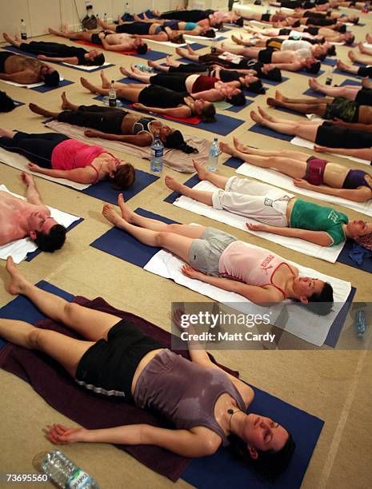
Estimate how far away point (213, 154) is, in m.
3.93
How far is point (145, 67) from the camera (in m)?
5.95
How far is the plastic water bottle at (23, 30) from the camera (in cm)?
643.0
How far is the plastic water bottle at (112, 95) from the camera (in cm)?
473.8
